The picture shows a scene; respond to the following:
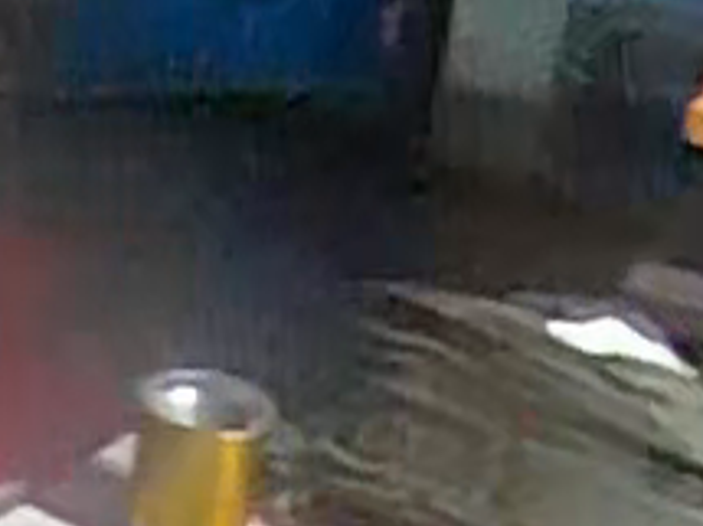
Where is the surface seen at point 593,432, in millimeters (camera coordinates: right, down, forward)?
(130, 92, 1210)

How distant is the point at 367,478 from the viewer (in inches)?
51.90

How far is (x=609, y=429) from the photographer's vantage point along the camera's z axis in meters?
1.211

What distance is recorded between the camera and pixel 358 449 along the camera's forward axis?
132.4 centimetres

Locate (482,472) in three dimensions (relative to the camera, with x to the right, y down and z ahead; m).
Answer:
(0.073, 0.117, 1.244)

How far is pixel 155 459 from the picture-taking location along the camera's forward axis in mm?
1357

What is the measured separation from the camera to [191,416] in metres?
1.284

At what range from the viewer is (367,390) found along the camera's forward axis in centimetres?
132.2

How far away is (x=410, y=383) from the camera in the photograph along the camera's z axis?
51.31 inches

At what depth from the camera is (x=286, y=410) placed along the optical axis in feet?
4.292

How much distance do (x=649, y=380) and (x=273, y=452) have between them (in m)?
0.232

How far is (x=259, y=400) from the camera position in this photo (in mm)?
1313

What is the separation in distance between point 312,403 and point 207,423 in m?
0.071

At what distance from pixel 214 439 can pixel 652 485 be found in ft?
0.831

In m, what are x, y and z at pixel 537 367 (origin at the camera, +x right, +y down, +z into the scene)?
(0.101, 0.057, 1.221)

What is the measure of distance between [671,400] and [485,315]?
12.3 centimetres

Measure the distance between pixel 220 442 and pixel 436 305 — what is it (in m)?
0.155
